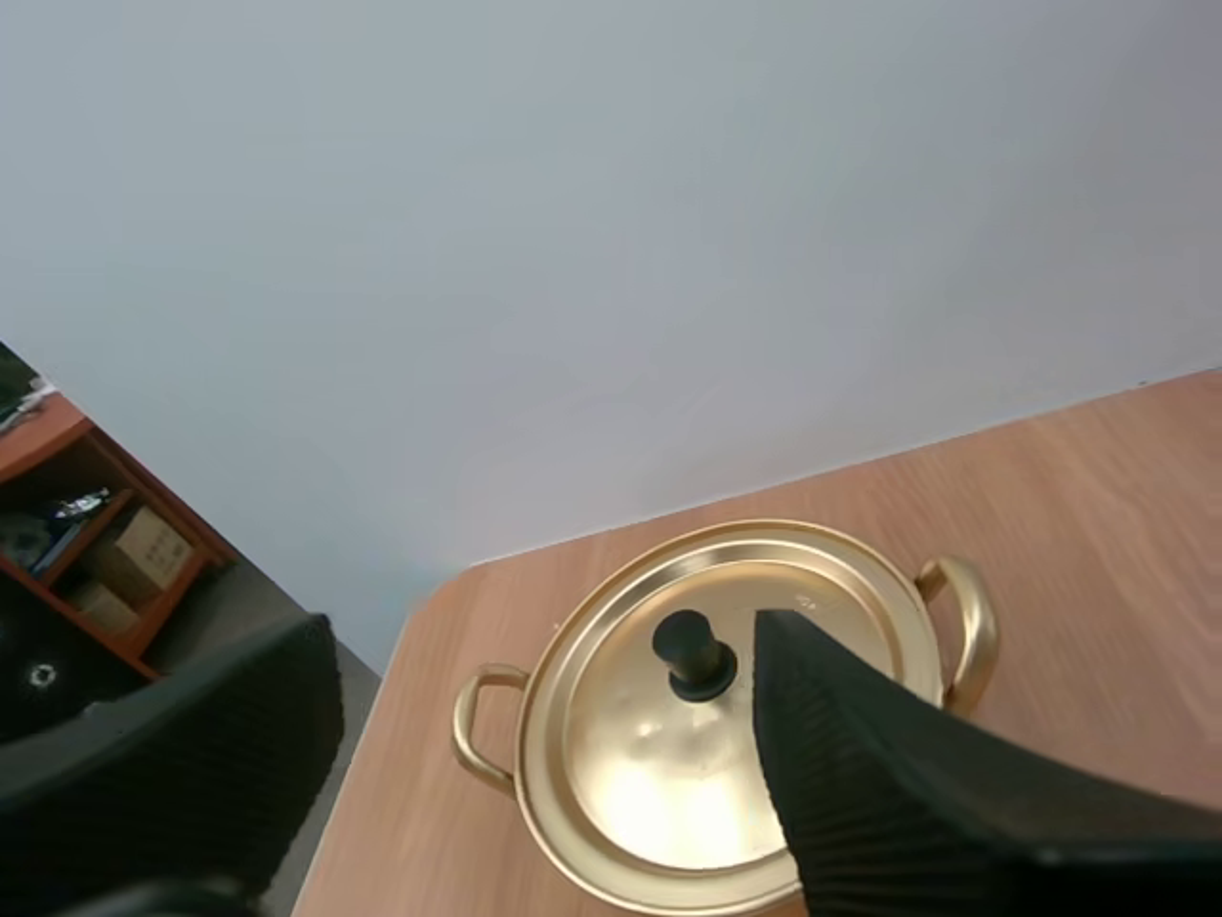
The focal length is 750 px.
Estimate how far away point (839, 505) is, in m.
0.43
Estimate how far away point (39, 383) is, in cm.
201.2
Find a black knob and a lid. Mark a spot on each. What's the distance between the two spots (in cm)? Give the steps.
Black knob: pixel (695, 650), depth ≈ 26.7 cm
Lid: pixel (631, 746), depth ≈ 28.0 cm
Gap in the image plane ≈ 4.6 cm
Depth gap = 28.0 - 26.7 = 1.3 cm
Distance = √(gap in the image plane² + depth gap²) = √(4.6² + 1.3²) = 4.8 cm
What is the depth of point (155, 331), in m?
0.42
